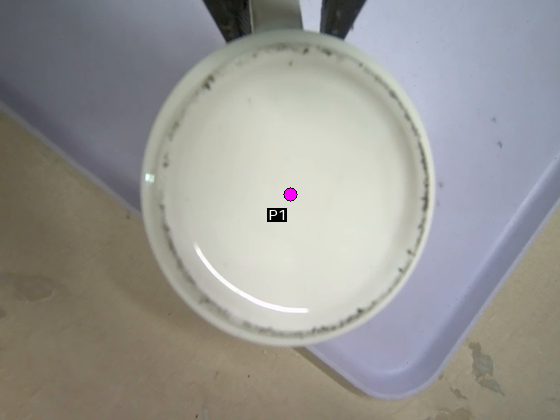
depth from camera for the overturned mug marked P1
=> 7 cm
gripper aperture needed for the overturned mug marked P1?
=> 8 cm
